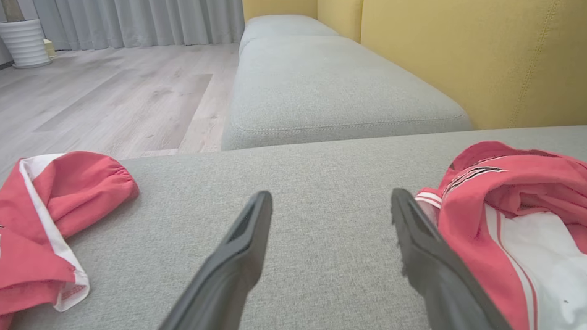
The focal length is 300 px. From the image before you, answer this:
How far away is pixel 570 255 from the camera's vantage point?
18.8 centimetres

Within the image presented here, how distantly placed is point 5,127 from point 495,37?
6.849ft

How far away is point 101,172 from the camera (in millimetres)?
356

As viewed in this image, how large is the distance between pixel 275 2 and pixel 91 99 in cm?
160.4

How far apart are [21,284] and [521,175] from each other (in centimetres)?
35.3

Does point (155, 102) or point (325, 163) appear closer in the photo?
point (325, 163)

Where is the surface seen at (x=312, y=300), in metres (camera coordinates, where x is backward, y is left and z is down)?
(-0.218, -0.014, 0.100)

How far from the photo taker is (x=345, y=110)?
636mm

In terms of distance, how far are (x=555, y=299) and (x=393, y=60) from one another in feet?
3.700

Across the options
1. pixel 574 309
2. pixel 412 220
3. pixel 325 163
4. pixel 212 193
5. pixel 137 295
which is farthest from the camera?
pixel 325 163

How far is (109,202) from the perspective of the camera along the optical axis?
313 millimetres

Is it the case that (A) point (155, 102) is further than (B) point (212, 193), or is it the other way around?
(A) point (155, 102)

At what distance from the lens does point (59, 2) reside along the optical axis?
324.8 centimetres

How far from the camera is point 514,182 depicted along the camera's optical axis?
18.7 centimetres

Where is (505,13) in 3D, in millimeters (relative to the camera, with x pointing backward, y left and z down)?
(-592, -449, -325)

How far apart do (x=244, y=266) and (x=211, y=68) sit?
267.5 cm

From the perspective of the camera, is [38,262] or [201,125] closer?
[38,262]

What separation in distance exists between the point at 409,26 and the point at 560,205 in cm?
98.4

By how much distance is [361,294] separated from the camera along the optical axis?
0.218 meters

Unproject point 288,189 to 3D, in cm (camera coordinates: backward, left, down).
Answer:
(-34.0, 0.5, 2.8)

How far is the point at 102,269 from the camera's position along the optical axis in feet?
0.867

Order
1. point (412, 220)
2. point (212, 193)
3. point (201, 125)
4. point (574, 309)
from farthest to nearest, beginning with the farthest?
point (201, 125) → point (212, 193) → point (574, 309) → point (412, 220)

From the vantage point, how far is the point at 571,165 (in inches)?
8.18
